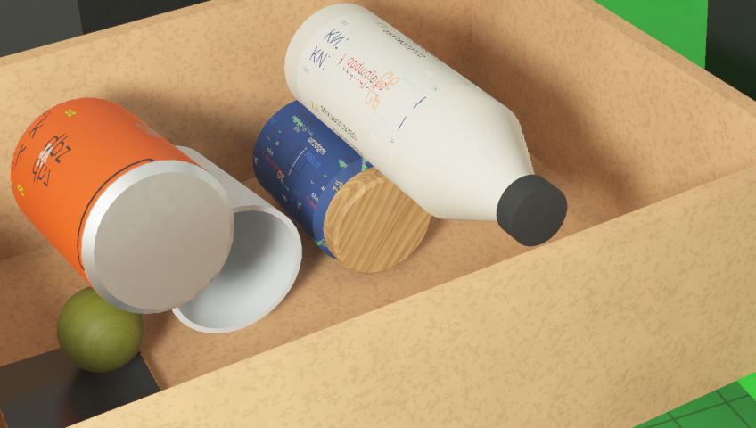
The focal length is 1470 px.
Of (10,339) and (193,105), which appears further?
(193,105)

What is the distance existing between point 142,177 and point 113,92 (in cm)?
17.4

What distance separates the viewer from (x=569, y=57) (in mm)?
827

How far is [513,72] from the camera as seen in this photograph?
0.89 m

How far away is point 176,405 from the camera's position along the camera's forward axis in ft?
1.79

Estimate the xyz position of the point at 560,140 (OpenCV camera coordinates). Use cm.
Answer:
(10.7, -4.3, 86.3)

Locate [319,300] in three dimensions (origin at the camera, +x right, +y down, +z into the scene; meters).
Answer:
(-0.031, 0.046, 0.785)

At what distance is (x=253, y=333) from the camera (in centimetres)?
76.3

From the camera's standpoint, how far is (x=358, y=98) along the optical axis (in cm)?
73.0

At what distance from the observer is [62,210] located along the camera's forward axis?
66.6cm

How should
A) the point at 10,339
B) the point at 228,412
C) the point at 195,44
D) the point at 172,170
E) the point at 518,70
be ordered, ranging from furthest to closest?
the point at 518,70, the point at 195,44, the point at 10,339, the point at 172,170, the point at 228,412

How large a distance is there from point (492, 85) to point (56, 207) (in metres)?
0.33

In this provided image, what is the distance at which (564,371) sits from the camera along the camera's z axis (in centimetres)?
65.4

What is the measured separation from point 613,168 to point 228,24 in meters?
0.23

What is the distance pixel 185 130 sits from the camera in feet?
2.77

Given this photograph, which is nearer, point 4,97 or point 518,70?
point 4,97

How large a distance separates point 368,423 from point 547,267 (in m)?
0.10
